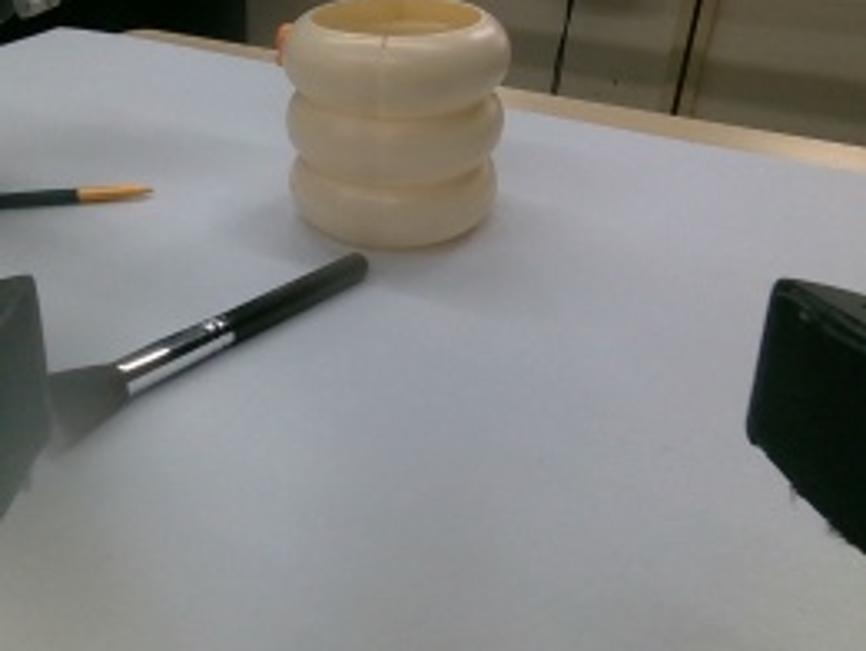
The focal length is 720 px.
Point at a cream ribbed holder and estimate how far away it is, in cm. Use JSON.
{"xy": [393, 58], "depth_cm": 28.8}
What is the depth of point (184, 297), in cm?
31.1
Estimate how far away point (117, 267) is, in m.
0.334
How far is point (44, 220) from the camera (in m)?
0.374
